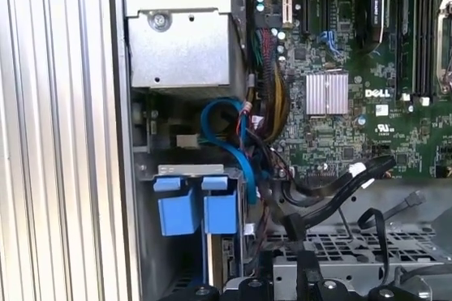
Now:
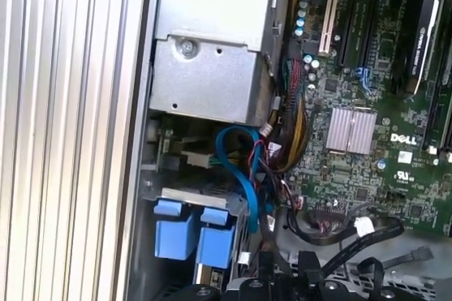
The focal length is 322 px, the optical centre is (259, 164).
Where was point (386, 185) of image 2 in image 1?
[370, 140]
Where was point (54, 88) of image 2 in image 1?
[23, 106]
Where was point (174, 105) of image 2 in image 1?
[157, 79]
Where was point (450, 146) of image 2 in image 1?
[421, 91]
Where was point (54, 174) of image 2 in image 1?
[39, 194]
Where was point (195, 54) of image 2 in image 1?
[169, 26]
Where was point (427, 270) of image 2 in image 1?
[422, 215]
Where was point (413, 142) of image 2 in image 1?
[386, 94]
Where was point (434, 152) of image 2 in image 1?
[408, 98]
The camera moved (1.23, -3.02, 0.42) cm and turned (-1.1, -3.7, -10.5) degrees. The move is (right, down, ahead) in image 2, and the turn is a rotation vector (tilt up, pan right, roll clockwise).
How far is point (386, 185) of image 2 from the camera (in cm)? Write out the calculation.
In image 1: (370, 140)
Lens distortion: small
With the camera's turn undone = (370, 140) rotated by (1.1, 3.7, 10.5) degrees = (397, 156)
Parallax in y = 156 - 185 = -29 px
Pixels from centre = 156 - 164 = -8 px
Depth = (focal length * move down - pixels from centre * move ahead) / parallax = (322 * (-3.02) - (-8) * 0.42) / (-29) = (-972.44 - (-3.36)) / (-29) = -969.08 / (-29) = 33.4 cm
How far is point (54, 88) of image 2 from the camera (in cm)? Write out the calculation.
In image 1: (23, 106)
Lens distortion: small
With the camera's turn undone = (23, 106) rotated by (1.1, 3.7, 10.5) degrees = (67, 64)
Parallax in y = 64 - 88 = -24 px
Pixels from centre = 64 - 164 = -100 px
Depth = (focal length * move down - pixels from centre * move ahead) / parallax = (322 * (-3.02) - (-100) * 0.42) / (-24) = (-972.44 - (-42)) / (-24) = -930.44 / (-24) = 38.8 cm
